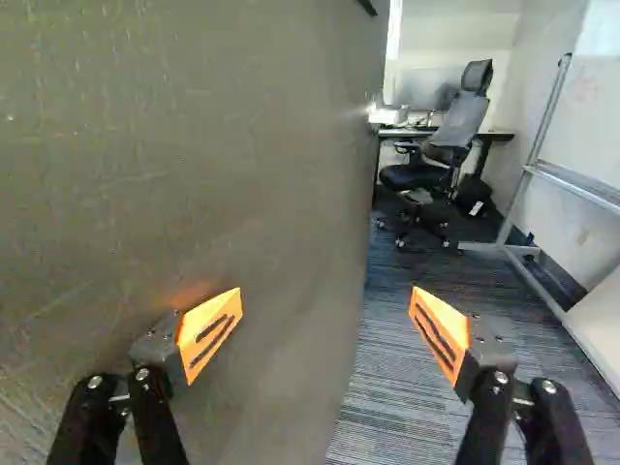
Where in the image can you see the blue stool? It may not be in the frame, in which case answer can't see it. can't see it
which of the chair and the spot at pixel [498, 178] does the camera see from farther away
Tell me briefly. It may not be in the frame, in which case answer can't see it. The farther one is the spot at pixel [498, 178].
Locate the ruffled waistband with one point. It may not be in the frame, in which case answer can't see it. can't see it
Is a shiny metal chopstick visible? no
